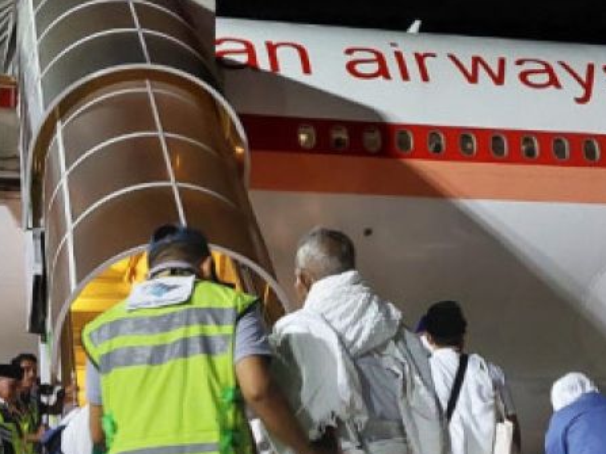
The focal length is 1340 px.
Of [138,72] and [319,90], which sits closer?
[138,72]

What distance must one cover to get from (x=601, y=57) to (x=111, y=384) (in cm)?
898

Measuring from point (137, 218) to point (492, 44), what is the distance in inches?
210

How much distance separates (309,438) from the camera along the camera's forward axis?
11.5 ft

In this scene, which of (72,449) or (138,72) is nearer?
(72,449)

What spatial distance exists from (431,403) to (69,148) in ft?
13.3

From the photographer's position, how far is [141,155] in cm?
725

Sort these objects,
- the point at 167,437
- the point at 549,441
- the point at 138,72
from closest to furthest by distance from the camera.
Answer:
1. the point at 167,437
2. the point at 549,441
3. the point at 138,72

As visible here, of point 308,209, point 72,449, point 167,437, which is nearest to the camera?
point 167,437

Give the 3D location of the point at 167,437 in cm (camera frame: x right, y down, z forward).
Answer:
(-33, 51, 324)

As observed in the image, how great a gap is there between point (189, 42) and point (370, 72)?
229 centimetres

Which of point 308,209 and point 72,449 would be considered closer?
point 72,449

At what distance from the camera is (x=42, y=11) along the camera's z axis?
8674 millimetres

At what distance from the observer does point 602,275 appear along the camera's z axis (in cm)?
1087

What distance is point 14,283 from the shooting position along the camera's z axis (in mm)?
9393

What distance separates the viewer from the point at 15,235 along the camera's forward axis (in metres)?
9.35

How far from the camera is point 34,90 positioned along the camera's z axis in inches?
315

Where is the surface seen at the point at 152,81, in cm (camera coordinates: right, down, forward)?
(-88, -85, 797)

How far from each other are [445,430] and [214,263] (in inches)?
128

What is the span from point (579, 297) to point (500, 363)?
83 centimetres

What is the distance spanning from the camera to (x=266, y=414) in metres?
3.24

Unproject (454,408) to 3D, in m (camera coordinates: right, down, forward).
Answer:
(0.61, 0.73, 5.33)

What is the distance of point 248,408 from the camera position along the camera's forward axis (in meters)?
3.39
